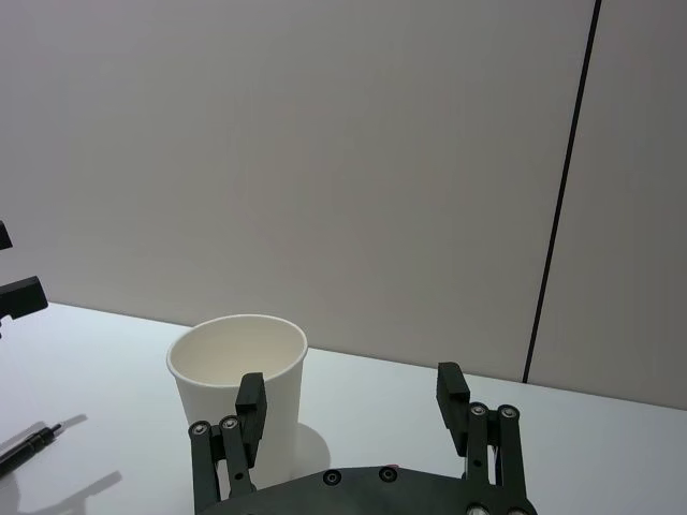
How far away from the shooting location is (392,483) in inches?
3.98

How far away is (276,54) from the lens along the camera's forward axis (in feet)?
1.25

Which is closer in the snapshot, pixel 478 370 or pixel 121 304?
pixel 478 370

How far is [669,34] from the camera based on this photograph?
0.30 meters

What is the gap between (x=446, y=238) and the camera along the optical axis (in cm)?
39.5

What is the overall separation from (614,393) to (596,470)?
101 mm

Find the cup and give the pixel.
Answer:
[235, 377]

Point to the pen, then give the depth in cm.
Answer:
(27, 446), 34.3 cm

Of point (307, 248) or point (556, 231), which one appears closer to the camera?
point (556, 231)

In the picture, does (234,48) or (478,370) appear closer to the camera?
(234,48)

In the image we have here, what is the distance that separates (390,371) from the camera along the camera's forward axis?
44.4cm

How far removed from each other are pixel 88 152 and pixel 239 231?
0.664 feet

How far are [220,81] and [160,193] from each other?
14.7 cm

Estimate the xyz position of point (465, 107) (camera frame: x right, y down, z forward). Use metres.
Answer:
(0.104, -0.126, 0.352)

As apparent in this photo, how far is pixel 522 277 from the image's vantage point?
15.21 inches

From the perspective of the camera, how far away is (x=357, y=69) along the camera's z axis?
36.6 centimetres

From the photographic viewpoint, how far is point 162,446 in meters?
0.36

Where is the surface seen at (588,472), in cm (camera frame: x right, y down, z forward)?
(19.4, 16.8, 32.6)

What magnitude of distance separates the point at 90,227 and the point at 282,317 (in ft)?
0.87
